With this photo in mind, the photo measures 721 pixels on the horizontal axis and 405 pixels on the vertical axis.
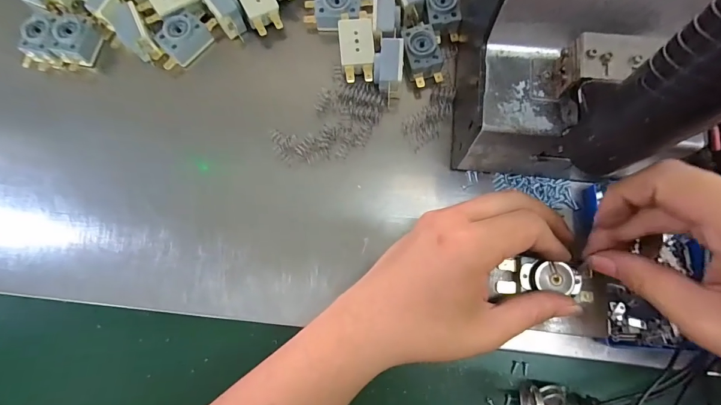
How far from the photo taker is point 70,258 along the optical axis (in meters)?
0.284

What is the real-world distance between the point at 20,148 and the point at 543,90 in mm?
1444

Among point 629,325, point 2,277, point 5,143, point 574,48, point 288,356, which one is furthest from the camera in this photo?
point 5,143

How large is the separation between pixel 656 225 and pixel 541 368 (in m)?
0.142

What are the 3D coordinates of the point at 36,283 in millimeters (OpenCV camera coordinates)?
(-257, 65, 290)

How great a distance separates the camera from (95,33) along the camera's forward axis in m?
0.317

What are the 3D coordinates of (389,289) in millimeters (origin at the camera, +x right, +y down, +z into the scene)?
(17, 51, 210)

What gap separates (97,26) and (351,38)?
0.221m

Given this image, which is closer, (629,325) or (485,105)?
(485,105)

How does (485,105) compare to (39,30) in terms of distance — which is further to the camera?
(39,30)

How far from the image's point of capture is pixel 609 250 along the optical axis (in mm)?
206

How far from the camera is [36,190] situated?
1176 mm

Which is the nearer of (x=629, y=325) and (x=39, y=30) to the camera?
(x=629, y=325)

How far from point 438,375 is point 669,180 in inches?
7.62

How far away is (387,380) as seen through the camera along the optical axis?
0.897 ft

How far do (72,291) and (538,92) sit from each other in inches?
14.40

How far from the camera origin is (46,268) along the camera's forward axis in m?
0.287

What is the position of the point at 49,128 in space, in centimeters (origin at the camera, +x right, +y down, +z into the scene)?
(-97.3, -23.0, 115.7)

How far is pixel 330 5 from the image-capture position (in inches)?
11.94

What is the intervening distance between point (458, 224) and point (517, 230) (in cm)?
3.2

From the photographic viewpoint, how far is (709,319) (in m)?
0.163

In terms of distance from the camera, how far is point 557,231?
220 millimetres

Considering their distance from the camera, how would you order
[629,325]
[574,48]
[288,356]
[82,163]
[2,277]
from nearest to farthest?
[574,48]
[288,356]
[629,325]
[2,277]
[82,163]
